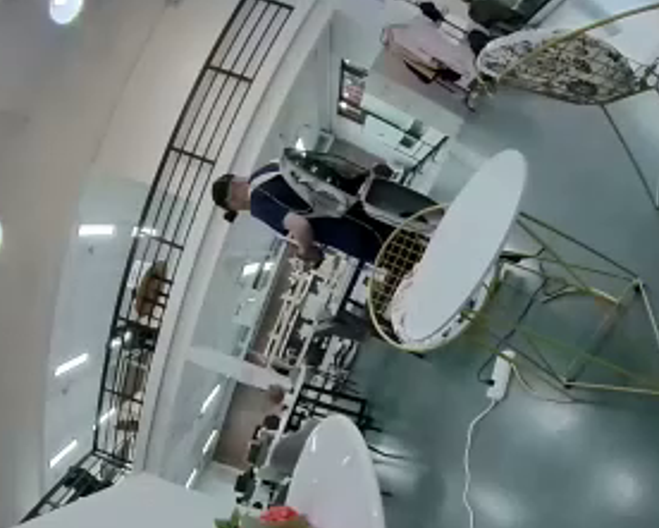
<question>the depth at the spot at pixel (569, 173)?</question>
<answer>1.81 meters</answer>
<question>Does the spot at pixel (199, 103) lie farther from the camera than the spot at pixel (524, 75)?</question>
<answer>Yes</answer>
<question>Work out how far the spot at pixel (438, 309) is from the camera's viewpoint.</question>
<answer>0.75 meters</answer>
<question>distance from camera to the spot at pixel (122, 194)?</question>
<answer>5.63 meters</answer>
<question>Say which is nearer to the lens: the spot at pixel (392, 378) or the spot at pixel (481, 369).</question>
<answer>The spot at pixel (481, 369)</answer>
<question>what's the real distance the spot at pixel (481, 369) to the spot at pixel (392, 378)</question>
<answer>1.43 meters</answer>
